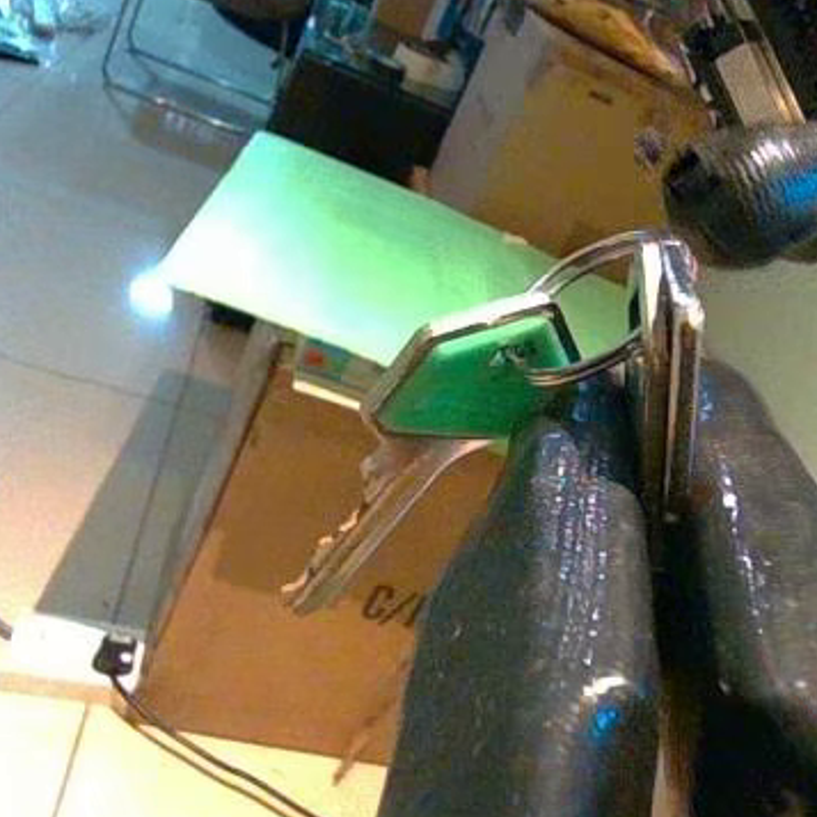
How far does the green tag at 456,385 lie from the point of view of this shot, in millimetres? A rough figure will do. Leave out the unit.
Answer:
100
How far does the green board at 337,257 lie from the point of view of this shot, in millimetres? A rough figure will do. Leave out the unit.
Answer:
887
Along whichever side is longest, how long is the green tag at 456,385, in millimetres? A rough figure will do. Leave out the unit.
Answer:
25
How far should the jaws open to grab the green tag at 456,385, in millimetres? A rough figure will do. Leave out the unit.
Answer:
14
